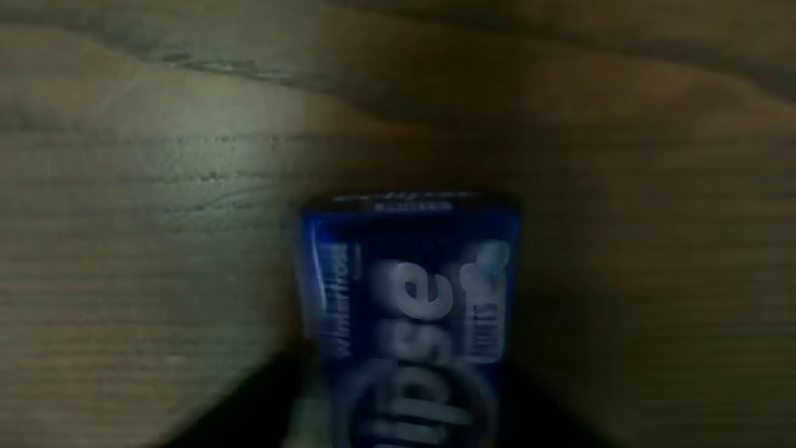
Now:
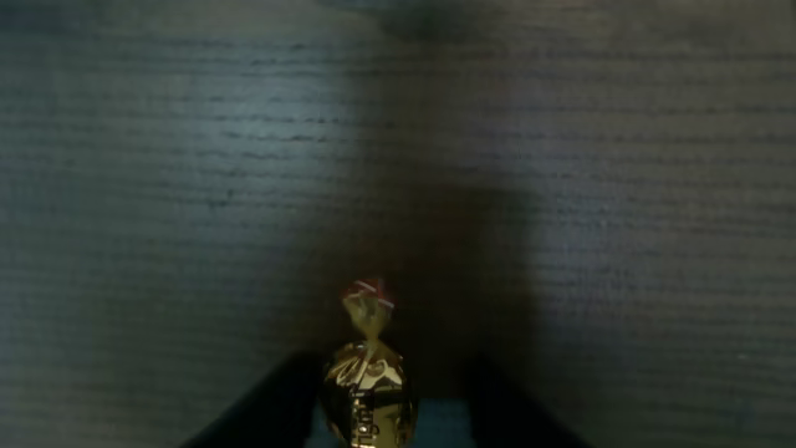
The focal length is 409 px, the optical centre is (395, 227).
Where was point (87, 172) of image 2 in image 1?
out of view
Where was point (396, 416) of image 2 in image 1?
moved
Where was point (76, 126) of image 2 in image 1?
out of view
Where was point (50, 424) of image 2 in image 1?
out of view
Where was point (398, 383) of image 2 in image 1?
moved
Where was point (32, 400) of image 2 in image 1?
out of view
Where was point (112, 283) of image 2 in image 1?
out of view
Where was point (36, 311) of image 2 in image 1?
out of view
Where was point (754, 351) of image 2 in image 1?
out of view
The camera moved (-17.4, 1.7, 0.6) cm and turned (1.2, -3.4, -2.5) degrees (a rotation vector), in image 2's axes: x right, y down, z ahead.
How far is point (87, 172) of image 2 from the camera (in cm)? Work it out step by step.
Same point in image 1: out of view, so can't triangulate
Depth by eye ≈ 8.7 cm
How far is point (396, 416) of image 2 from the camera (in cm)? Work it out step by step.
Same point in image 1: it moved, so can't triangulate
Depth by eye ≈ 7.6 cm
